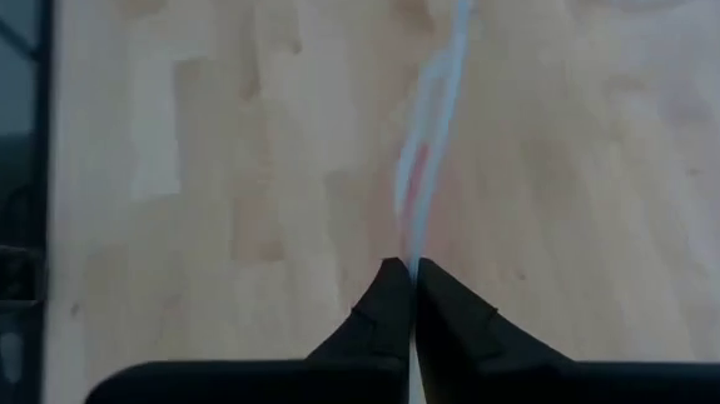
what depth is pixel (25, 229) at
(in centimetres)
36.7

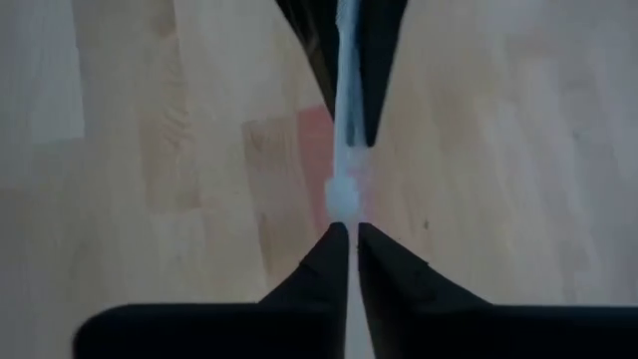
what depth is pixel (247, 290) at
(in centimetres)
26.8

